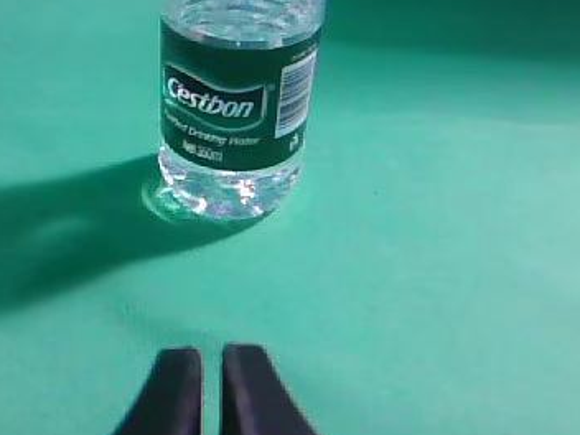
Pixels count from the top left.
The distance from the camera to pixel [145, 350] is 28.4 cm.
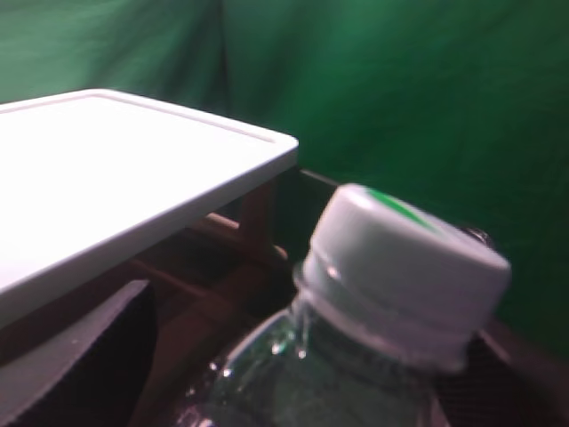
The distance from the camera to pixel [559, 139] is 40.1 cm.
